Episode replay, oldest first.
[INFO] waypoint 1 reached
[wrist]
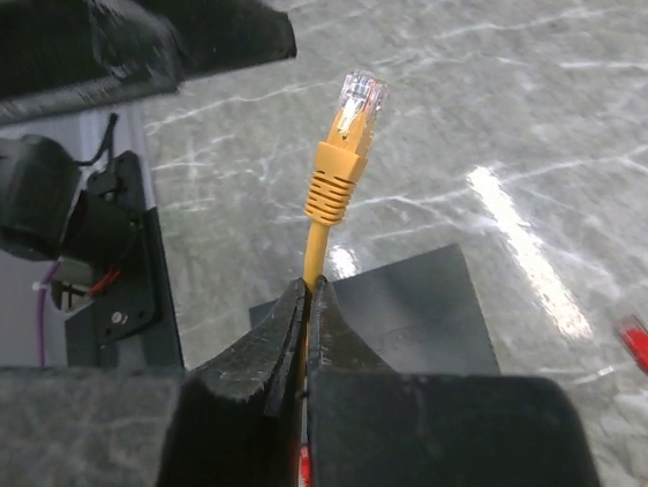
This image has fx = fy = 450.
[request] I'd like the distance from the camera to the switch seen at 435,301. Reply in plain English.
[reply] The z-distance from the camera to the switch seen at 435,301 is 11.1 inches.
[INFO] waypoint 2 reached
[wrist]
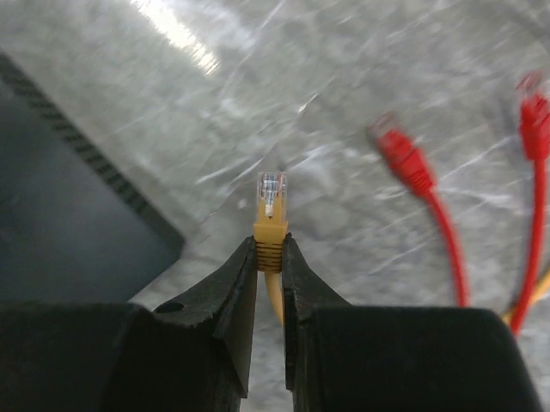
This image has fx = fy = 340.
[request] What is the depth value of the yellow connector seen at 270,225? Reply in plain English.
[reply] Looking through the camera, the yellow connector seen at 270,225 is about 5.4 inches away.
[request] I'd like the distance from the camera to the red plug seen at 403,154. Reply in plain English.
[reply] The camera depth at the red plug seen at 403,154 is 6.5 inches.
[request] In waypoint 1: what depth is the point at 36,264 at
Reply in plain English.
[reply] The point at 36,264 sits 19.8 inches from the camera.
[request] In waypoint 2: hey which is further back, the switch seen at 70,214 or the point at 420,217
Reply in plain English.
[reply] Comparing how far the switch seen at 70,214 and the point at 420,217 are from the camera, the farther is the point at 420,217.
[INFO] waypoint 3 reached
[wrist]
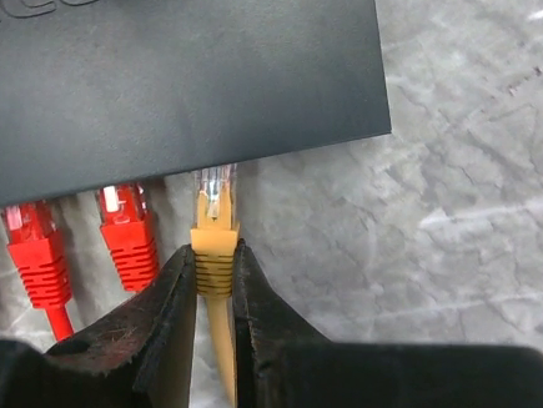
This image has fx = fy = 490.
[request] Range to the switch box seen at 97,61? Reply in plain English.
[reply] The z-distance from the camera to the switch box seen at 97,61 is 4.4 inches.
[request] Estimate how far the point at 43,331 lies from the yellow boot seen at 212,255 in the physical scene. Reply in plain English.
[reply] The actual distance between the yellow boot seen at 212,255 and the point at 43,331 is close to 2.8 inches.
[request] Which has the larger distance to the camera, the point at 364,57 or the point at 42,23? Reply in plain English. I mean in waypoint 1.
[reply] Of the point at 364,57 and the point at 42,23, the one sitting further away is the point at 364,57.
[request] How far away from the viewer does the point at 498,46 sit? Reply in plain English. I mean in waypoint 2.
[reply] The z-distance from the camera to the point at 498,46 is 6.4 inches.
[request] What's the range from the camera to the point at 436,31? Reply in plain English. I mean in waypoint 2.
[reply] The point at 436,31 has a depth from the camera of 6.1 inches.
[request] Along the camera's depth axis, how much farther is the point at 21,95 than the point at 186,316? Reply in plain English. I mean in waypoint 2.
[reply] The additional distance from the camera to the point at 21,95, beyond the point at 186,316, is 1.7 inches.
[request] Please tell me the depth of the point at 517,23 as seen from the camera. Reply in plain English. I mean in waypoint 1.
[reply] Along the camera's viewing axis, the point at 517,23 is 13.6 inches out.
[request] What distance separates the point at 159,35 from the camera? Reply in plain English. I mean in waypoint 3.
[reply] In camera coordinates, the point at 159,35 has a depth of 4.4 inches.
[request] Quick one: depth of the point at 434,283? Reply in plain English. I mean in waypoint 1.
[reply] The point at 434,283 is at a depth of 11.3 inches.
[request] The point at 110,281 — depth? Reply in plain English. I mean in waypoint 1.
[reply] The range from the camera to the point at 110,281 is 17.0 inches.
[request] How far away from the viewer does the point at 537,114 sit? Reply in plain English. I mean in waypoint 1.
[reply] The camera depth at the point at 537,114 is 12.5 inches.
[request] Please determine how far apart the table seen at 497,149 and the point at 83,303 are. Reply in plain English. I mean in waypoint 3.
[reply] Straight-line distance, the table seen at 497,149 to the point at 83,303: 5.4 inches.
